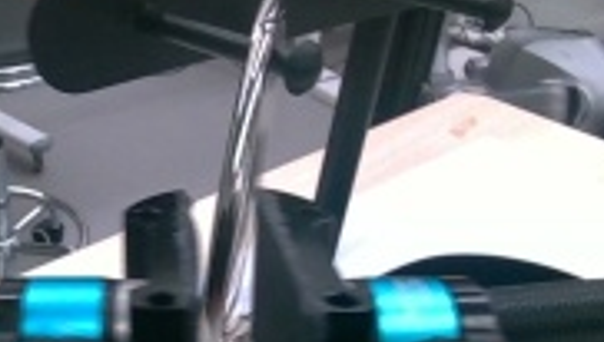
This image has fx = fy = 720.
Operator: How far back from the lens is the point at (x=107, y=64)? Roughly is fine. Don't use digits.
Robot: one hundred forty-two millimetres
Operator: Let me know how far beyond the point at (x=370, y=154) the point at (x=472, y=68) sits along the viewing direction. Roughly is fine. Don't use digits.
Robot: one thousand seven hundred forty-nine millimetres
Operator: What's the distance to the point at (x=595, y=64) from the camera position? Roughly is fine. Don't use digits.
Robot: one thousand nine hundred thirteen millimetres
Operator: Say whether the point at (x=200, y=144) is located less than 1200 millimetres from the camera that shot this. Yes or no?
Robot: no
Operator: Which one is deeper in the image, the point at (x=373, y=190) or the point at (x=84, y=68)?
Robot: the point at (x=373, y=190)
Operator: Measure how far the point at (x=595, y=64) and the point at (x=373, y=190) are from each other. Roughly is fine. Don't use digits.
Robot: one thousand five hundred eighty-nine millimetres
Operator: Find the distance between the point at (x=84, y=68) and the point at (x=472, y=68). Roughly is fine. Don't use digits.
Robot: two thousand two hundred twenty-three millimetres
